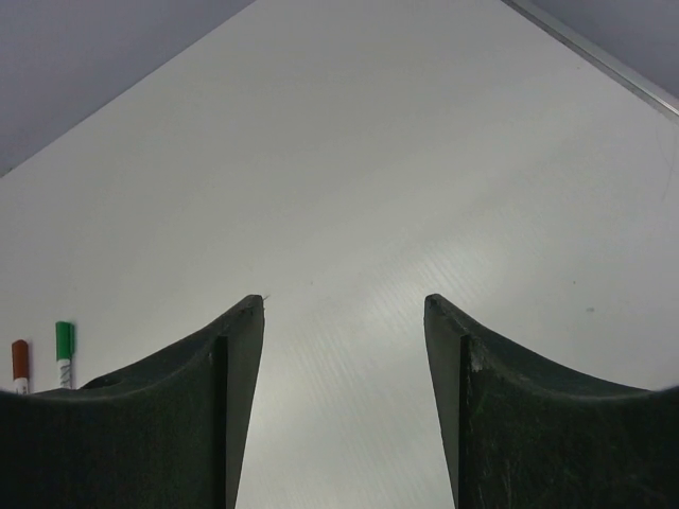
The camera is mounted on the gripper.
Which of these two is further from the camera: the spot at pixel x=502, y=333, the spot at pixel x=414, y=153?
The spot at pixel x=414, y=153.
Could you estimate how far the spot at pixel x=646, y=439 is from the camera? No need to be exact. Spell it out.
Four centimetres.
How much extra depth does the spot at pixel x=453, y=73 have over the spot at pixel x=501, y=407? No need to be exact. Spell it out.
Thirty-one centimetres.
